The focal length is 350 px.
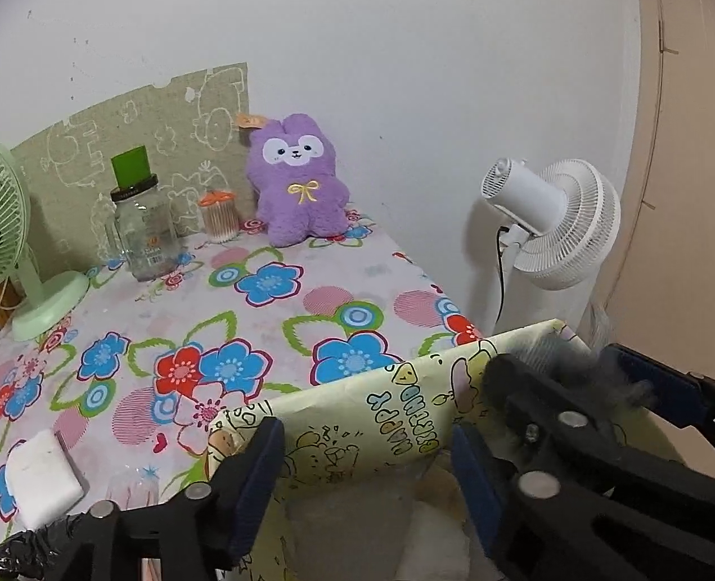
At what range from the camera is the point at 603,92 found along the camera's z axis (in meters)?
0.674

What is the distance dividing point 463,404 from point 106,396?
322 millimetres

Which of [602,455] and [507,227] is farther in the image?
[507,227]

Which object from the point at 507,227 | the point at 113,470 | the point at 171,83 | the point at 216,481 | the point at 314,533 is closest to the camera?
the point at 216,481

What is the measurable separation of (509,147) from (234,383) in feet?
2.455

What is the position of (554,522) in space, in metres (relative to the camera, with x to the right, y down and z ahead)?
(0.031, 0.035, 0.039)

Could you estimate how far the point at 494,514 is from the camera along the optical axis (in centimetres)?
5.8

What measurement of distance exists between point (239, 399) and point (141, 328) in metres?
0.186

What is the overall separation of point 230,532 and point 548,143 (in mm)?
945

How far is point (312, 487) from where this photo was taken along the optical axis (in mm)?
172

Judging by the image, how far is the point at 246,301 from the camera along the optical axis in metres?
0.382

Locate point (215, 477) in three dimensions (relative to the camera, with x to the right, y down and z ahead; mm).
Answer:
(-38, 48, 76)

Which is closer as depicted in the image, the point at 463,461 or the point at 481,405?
the point at 463,461

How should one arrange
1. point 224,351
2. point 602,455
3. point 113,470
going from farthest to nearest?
point 224,351 > point 113,470 > point 602,455

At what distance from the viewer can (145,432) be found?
0.764ft

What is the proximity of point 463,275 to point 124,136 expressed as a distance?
806 millimetres

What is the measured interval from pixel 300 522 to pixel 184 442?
4.73 inches

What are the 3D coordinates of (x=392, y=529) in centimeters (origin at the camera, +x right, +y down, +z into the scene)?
(2.0, 13.7, 16.5)

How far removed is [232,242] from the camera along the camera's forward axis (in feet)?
1.695

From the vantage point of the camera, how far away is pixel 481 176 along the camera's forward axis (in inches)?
28.41

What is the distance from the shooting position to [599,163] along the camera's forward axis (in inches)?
32.00

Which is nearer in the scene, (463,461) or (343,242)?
(463,461)

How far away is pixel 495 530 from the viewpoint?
0.055 metres
